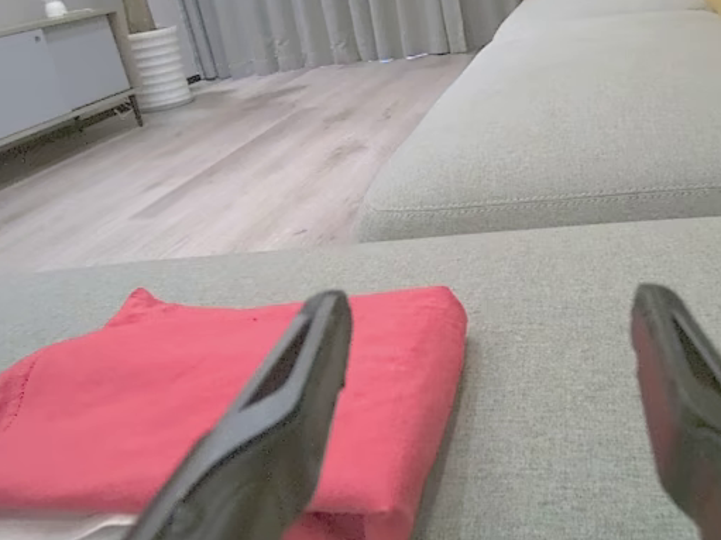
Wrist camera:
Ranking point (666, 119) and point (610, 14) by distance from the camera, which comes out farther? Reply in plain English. Probably point (610, 14).
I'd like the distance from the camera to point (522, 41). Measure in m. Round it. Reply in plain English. 1.3 meters or so.
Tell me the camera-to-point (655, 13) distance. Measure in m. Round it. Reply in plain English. The camera is 1.4 meters from point (655, 13).
